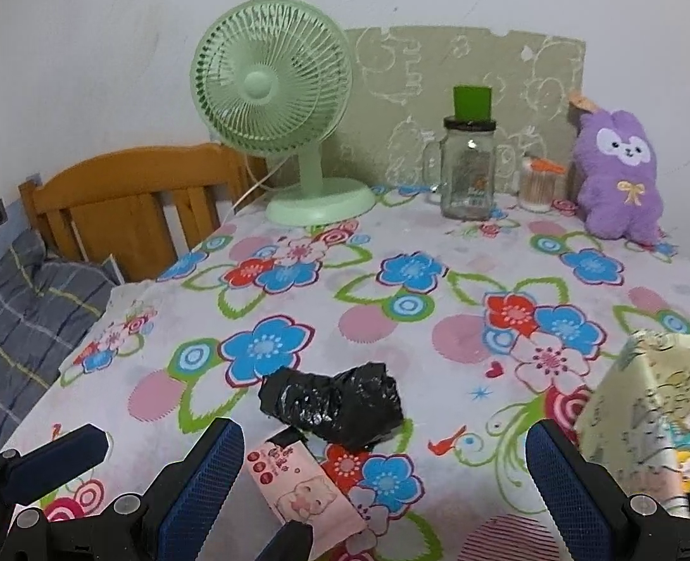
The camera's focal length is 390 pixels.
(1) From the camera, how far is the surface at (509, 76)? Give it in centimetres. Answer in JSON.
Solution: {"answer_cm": 52.3}
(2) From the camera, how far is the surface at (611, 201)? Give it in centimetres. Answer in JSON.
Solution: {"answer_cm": 43.5}
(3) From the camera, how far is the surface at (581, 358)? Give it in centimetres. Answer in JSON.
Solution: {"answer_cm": 27.7}
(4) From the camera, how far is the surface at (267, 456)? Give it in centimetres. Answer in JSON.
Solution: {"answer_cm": 22.9}
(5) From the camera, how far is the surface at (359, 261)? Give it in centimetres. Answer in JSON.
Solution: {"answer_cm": 45.2}
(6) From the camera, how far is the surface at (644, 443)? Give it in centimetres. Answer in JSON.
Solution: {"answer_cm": 11.2}
